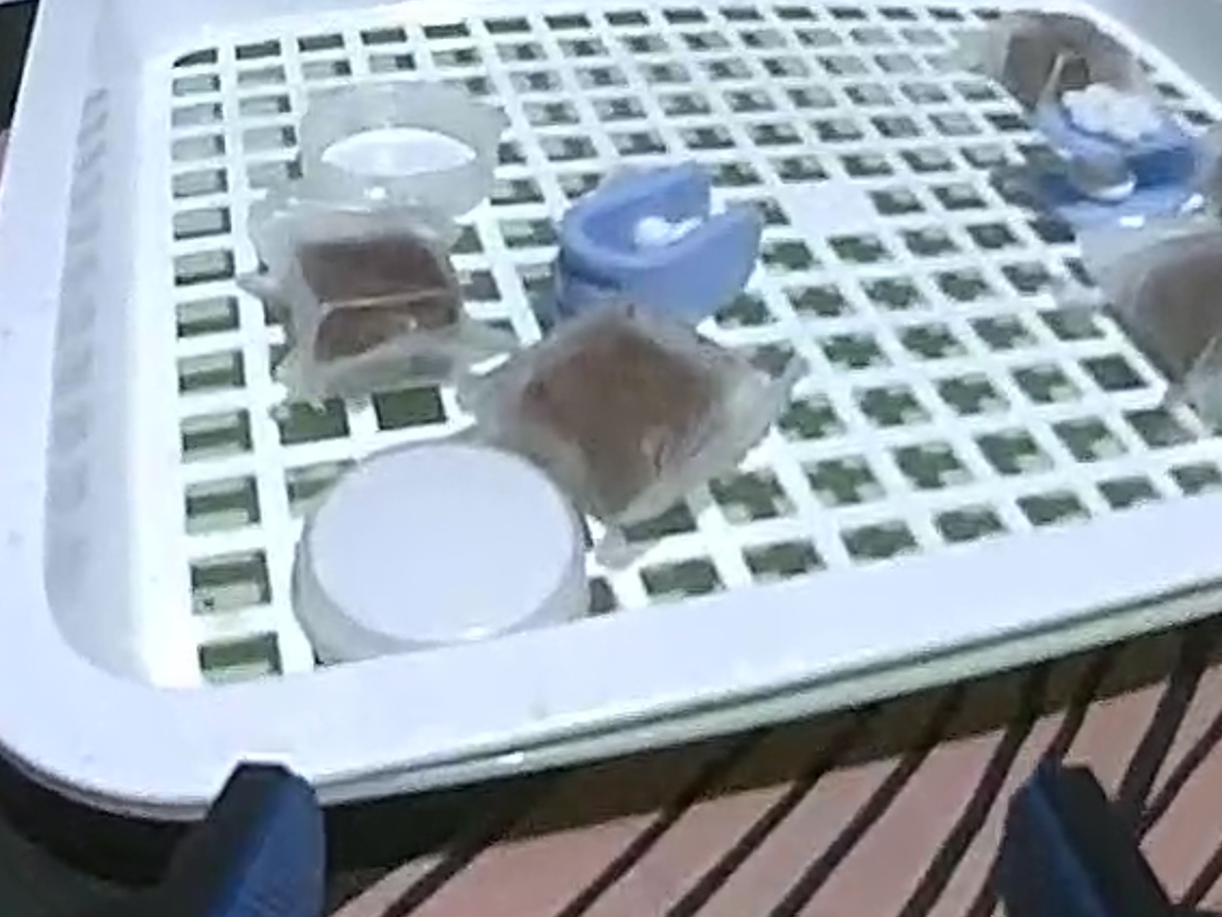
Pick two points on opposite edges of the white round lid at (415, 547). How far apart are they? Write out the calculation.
Real size ≈ 3.7 cm
Edges: (297, 565), (579, 524)
Size in pixels = √((579 − 297)² + (565 − 524)²) = 285 px
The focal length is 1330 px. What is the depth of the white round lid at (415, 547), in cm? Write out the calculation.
Distance from the camera = focal length × real size / size in pixels = 1330 × 3.7 / 285 = 17.3 cm
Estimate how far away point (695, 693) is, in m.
0.138
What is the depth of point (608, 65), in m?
0.299
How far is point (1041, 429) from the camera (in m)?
0.214
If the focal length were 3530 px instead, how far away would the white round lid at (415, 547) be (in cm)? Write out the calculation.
Distance from the camera = focal length × real size / size in pixels = 3530 × 3.7 / 285 = 45.8 cm
